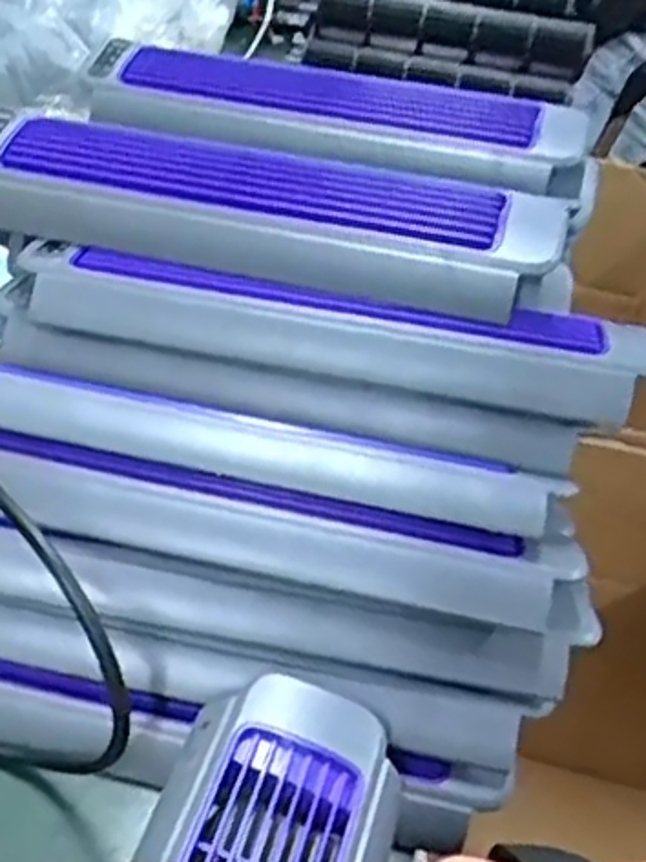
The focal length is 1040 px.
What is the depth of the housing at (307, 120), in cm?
60.4
